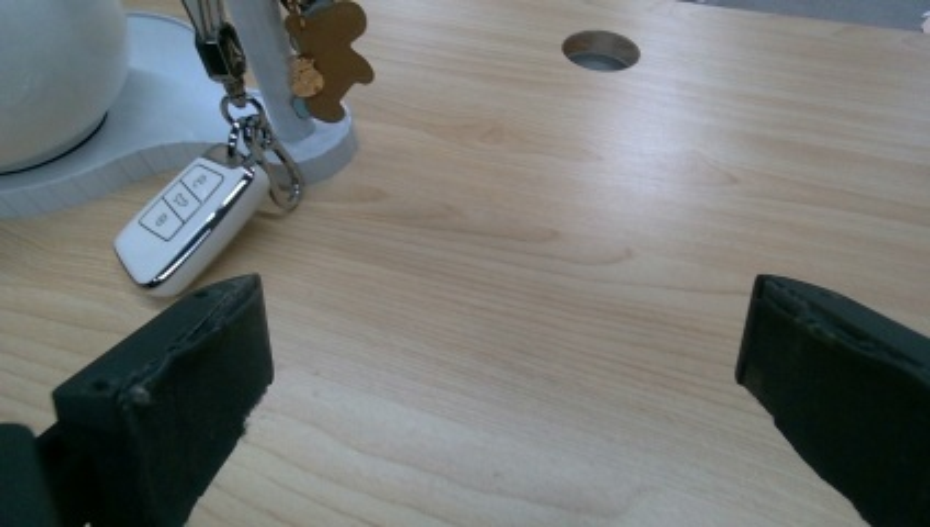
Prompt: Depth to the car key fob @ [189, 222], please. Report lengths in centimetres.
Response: 18.6

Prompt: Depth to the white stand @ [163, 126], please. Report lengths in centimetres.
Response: 24.2

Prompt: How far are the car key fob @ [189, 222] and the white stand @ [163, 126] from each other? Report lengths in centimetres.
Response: 9.1

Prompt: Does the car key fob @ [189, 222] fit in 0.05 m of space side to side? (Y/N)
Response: Y

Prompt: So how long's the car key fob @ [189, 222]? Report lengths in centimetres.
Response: 6.2

